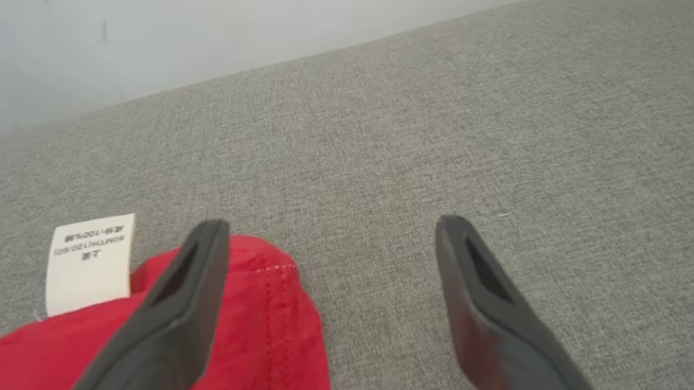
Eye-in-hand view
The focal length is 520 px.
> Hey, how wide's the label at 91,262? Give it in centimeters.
2.5 cm.
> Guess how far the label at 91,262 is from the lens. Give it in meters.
0.149 m.
